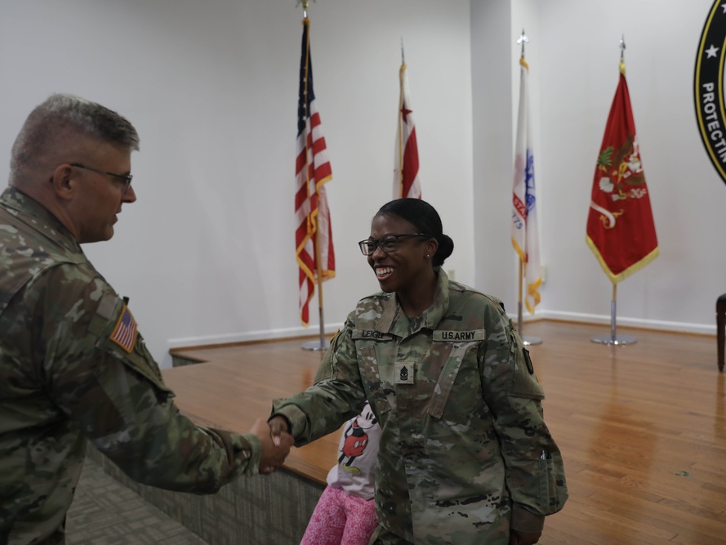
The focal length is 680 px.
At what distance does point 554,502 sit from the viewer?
148 centimetres

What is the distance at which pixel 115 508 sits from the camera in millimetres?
3158

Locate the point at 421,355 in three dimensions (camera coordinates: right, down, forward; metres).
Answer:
(0.14, 0.19, 1.55)

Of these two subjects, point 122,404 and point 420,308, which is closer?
point 122,404

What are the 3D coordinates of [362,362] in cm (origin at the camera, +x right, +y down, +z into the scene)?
(0, 22, 163)

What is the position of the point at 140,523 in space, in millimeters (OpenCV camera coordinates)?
(-985, 1112, 3005)

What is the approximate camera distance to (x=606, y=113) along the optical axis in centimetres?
590

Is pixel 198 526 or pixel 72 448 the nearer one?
pixel 72 448

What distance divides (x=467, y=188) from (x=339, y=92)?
5.47 feet

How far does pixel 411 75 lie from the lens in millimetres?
6342

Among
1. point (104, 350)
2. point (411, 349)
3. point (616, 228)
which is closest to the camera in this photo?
point (104, 350)

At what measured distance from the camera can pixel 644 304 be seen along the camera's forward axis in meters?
5.70

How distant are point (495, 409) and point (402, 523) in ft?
1.10

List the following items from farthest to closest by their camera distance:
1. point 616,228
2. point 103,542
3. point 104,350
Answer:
1. point 616,228
2. point 103,542
3. point 104,350

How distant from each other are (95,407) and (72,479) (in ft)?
0.61

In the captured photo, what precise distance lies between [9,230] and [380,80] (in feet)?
17.6

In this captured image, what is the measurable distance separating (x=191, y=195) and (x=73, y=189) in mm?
4156

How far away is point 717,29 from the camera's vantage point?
201 inches

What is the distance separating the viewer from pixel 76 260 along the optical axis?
1126mm

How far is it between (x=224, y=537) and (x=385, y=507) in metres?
1.46

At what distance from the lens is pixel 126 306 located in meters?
1.15

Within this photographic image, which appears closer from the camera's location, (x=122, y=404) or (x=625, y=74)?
(x=122, y=404)

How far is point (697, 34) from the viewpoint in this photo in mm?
5238
